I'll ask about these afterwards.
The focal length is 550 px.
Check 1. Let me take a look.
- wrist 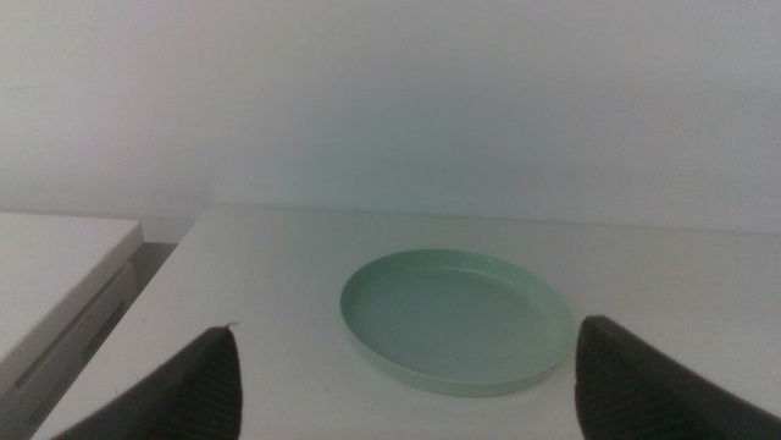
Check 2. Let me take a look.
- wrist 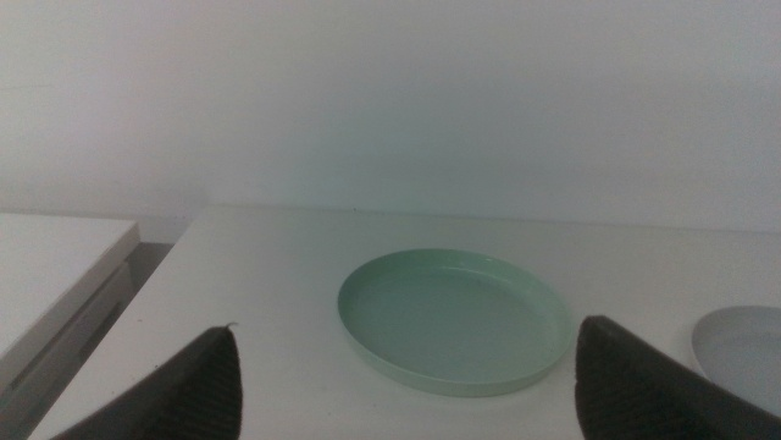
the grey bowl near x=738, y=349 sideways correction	Right 27.7 cm
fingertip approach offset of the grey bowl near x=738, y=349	27.9 cm
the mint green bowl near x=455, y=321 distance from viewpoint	46.6 cm
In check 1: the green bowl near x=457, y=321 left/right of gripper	Right
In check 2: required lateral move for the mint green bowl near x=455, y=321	Right
